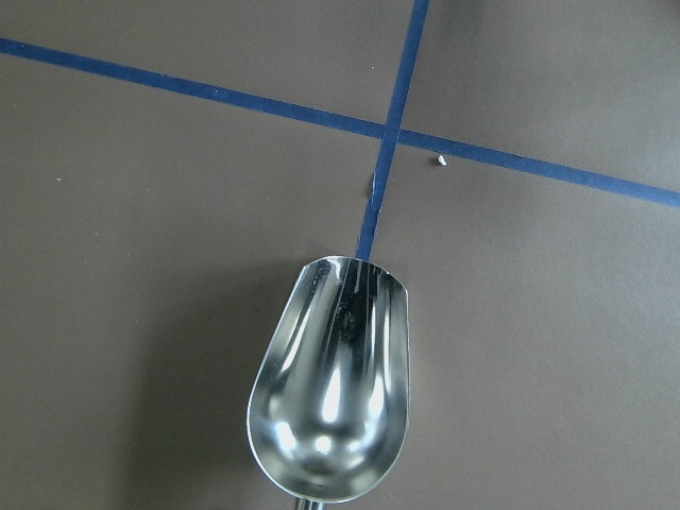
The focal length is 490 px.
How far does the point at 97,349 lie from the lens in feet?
1.102

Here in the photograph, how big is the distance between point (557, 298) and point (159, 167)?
28.9cm

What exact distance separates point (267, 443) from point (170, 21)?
0.949 ft

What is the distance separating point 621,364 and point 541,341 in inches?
2.29

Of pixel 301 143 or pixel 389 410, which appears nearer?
pixel 389 410

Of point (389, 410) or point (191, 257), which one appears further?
point (191, 257)

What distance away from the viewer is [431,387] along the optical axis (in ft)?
1.113

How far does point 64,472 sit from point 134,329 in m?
0.108

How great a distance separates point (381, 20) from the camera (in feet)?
1.121

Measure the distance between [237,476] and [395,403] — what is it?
0.122 metres

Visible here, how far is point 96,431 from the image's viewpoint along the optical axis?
335 mm

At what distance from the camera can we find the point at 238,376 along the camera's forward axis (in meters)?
0.337

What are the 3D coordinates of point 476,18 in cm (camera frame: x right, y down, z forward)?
(9.4, -16.4, 34.3)

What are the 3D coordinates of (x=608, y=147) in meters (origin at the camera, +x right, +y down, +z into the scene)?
(0.186, -0.074, 0.343)

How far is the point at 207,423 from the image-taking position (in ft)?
1.102

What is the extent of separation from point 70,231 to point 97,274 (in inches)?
1.38

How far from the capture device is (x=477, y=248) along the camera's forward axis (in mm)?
340

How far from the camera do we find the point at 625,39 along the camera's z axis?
1.129ft

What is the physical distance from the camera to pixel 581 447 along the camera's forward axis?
1.114 ft

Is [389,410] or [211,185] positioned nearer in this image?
[389,410]

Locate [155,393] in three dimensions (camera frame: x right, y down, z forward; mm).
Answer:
(-127, 96, 336)
